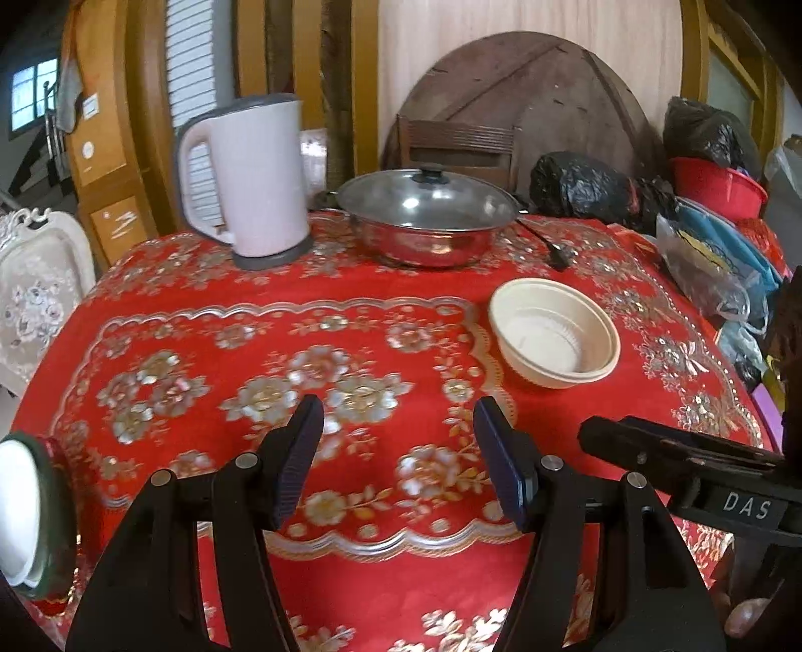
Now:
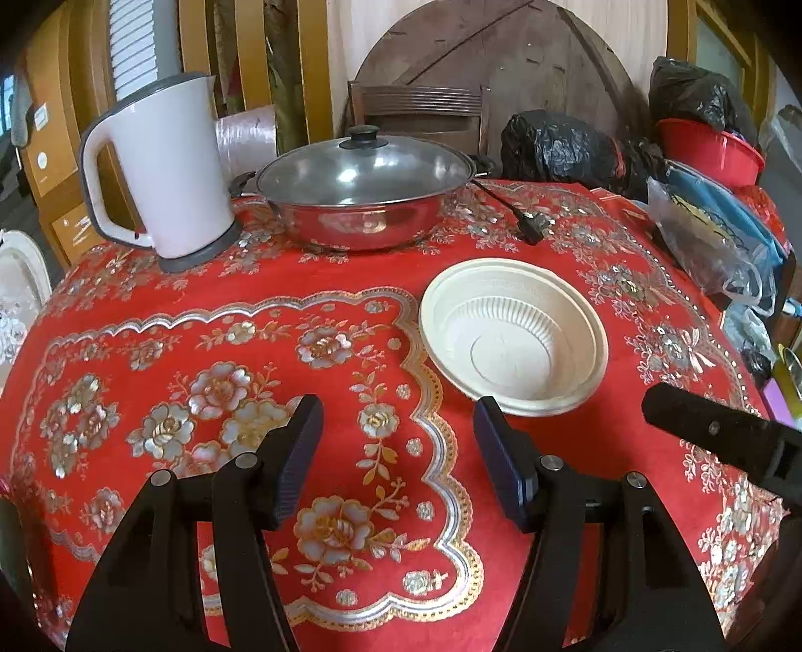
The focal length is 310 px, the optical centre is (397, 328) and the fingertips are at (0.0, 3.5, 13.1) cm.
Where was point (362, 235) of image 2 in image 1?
[431, 255]
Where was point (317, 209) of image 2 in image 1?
[395, 228]
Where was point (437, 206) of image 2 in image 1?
[489, 236]
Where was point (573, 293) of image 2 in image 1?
[596, 308]
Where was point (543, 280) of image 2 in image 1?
[574, 297]
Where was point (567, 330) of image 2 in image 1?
[590, 335]
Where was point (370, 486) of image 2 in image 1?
[455, 437]
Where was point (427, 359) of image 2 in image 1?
[490, 349]
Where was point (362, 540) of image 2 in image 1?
[452, 477]
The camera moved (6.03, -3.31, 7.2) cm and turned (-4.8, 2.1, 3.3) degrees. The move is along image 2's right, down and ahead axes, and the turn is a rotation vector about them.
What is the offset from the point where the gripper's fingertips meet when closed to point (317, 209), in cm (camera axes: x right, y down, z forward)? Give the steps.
Match in image 1: (395, 228)
Lens distortion: too large to triangulate
Depth ≈ 26.1 cm
Right of the camera ≈ -7.3 cm
Down from the camera ≈ -10.9 cm
Offset = (right, down, depth) - fingertips = (-7.3, -10.9, 26.1) - (0.0, 3.5, 13.1) = (-7.3, -14.4, 13.0) cm
Would the fingertips close on that exact spot? no
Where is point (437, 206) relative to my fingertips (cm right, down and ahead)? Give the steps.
Match in image 1: (489, 236)
Lens distortion: too large to triangulate
Depth ≈ 28.9 cm
Right of the camera ≈ 4.0 cm
Down from the camera ≈ -12.1 cm
Offset = (right, down, depth) - fingertips = (4.0, -12.1, 28.9) - (0.0, 3.5, 13.1) = (4.0, -15.6, 15.8) cm
Would the fingertips close on that exact spot? no
